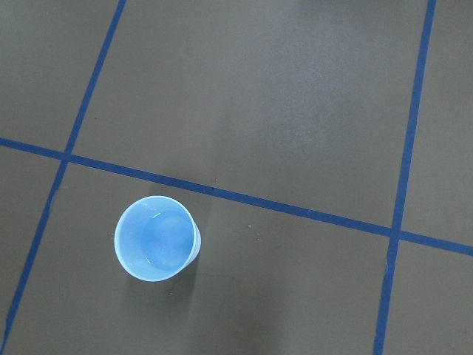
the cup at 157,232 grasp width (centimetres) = 9.5
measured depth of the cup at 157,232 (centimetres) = 40.0
